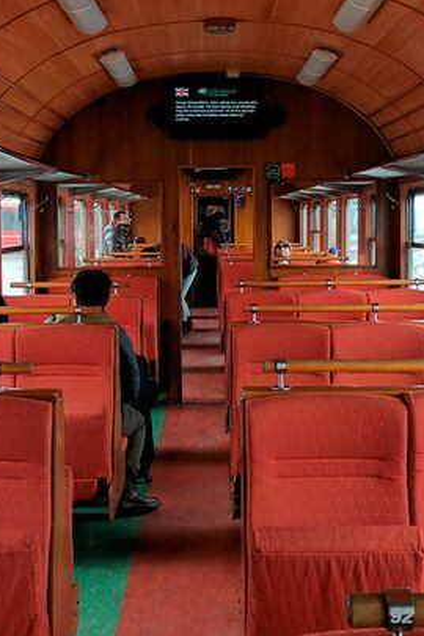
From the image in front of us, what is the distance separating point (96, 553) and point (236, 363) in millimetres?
1424

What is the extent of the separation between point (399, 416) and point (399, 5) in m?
3.69

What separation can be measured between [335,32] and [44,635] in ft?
18.5

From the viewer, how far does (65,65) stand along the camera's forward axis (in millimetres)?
7314

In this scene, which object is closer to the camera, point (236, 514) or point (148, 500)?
point (236, 514)

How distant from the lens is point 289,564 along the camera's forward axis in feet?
7.77

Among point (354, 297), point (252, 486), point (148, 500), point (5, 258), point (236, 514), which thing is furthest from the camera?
point (5, 258)

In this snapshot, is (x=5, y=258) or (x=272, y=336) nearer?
(x=272, y=336)

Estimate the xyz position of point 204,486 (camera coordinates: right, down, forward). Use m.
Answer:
(-0.05, 1.28, 6.19)

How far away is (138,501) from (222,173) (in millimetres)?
14840

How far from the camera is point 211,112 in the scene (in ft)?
29.9

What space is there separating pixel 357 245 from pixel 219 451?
5683 millimetres

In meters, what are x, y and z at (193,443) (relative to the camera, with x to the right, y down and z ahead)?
(-0.17, 1.16, 7.49)

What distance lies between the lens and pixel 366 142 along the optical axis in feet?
30.7

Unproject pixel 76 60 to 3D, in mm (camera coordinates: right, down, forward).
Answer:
(-1260, -2387, 7317)

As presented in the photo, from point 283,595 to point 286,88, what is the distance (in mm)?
7736

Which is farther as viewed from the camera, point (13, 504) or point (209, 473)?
point (209, 473)

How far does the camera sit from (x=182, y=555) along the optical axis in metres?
4.89

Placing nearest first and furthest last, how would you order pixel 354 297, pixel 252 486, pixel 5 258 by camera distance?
pixel 252 486, pixel 354 297, pixel 5 258

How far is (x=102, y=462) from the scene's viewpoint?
14.3 ft

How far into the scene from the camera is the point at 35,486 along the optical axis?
2.89 m

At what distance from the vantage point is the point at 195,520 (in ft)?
18.0

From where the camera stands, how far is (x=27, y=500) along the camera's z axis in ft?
9.52
